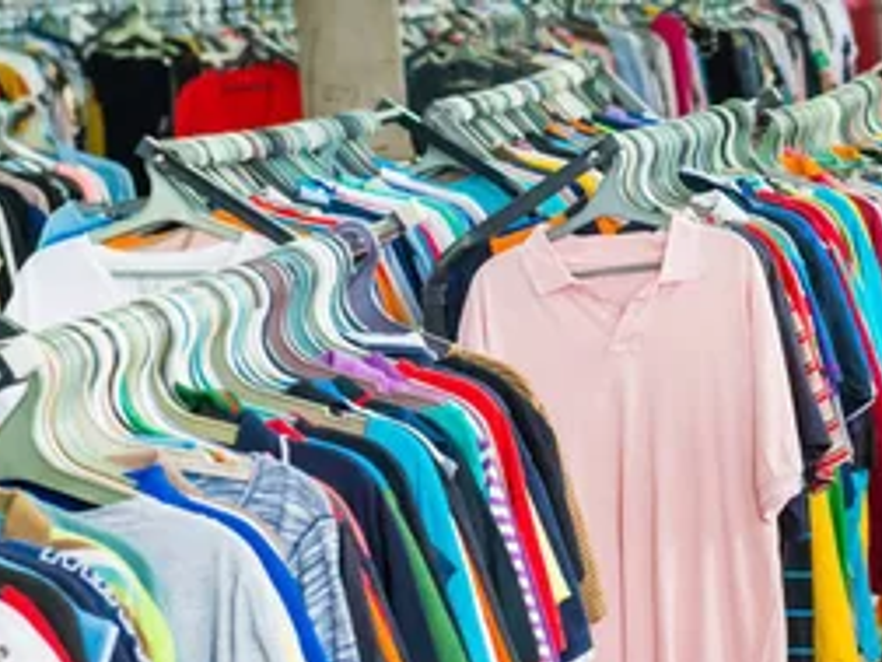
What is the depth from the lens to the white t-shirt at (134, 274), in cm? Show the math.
Edge pixels: (6, 315), (259, 236)
Real size parallel to the image plane: about 39.7 cm
Size in pixels = sqrt((259 - 6)^2 + (315 - 236)^2) = 265 px
Focal length: about 3240 px
Depth = focal length * real size / size in pixels = 3240 * 39.7 / 265 = 485.4 cm
